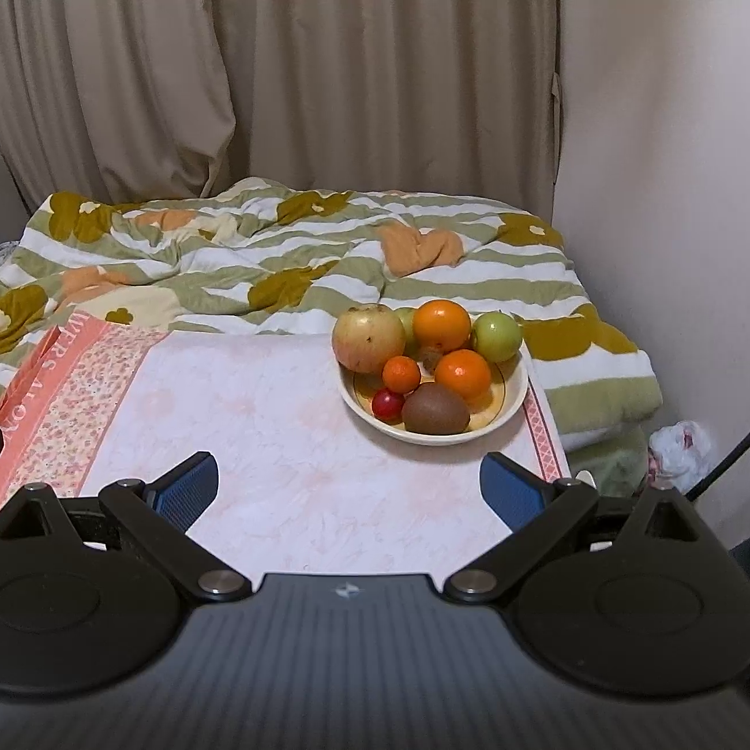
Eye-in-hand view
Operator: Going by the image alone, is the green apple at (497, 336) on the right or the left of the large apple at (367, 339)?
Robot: right
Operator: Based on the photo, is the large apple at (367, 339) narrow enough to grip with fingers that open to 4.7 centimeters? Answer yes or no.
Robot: no
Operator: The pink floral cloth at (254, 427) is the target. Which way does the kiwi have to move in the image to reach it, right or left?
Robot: left
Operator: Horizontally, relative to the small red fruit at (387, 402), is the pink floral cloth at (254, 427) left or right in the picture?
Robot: left
